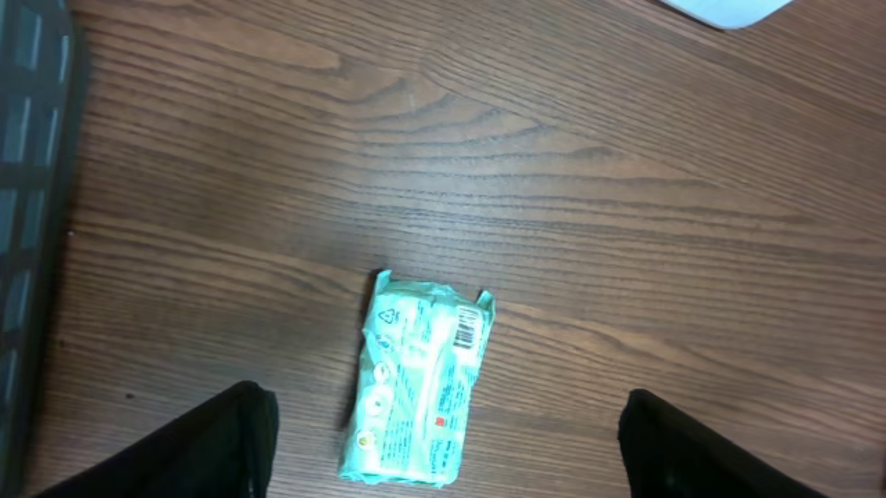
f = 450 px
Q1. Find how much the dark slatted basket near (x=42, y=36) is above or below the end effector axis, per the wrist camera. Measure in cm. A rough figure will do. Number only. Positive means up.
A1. +7

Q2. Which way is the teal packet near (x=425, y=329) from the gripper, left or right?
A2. left

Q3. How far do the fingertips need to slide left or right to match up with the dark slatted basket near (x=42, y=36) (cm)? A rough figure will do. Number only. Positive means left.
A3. +16

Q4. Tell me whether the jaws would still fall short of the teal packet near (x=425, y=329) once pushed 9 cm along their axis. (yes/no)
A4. Yes.

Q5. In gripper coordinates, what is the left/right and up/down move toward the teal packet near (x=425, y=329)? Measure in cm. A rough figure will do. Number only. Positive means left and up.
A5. +1, -9

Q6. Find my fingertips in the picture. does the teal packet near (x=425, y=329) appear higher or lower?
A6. Higher.

